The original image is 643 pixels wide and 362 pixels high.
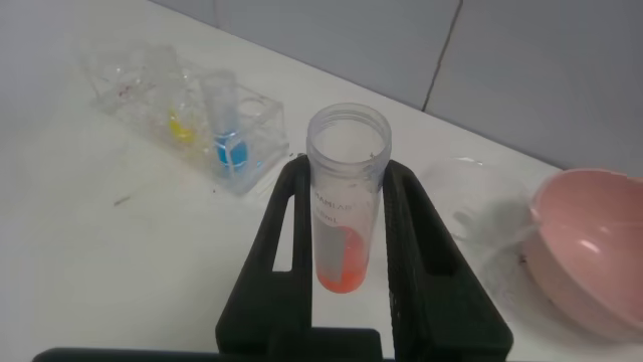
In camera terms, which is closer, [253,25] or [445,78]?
[445,78]

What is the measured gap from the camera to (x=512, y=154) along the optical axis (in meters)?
0.409

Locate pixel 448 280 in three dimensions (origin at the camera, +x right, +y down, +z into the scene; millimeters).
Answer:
(30, 22, 76)

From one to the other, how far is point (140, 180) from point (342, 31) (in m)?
0.324

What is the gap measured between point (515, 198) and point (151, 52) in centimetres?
57.9

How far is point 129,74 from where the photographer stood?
0.496m

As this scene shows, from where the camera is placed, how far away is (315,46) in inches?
19.41

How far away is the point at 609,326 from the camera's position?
22.9 cm

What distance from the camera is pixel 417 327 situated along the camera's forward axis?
0.069 metres

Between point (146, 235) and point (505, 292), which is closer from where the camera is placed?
point (505, 292)

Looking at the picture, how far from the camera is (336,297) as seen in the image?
0.936 feet

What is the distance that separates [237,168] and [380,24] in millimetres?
257

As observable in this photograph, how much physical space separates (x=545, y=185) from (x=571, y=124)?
130 millimetres

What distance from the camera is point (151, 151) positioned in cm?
39.2

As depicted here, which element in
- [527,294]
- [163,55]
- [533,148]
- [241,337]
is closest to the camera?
[241,337]

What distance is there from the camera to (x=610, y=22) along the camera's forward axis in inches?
11.36

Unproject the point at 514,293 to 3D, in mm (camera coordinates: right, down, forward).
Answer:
(177, 98, 293)

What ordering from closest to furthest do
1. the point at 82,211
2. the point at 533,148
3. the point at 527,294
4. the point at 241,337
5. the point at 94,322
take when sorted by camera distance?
the point at 241,337 → the point at 94,322 → the point at 527,294 → the point at 82,211 → the point at 533,148

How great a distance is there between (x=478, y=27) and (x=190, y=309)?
15.82 inches

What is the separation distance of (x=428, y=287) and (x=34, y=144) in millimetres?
496

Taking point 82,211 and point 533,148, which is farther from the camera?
point 533,148

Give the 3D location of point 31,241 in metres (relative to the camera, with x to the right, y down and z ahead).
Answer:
(-0.276, 0.055, 0.309)

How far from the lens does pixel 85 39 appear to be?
0.563 meters
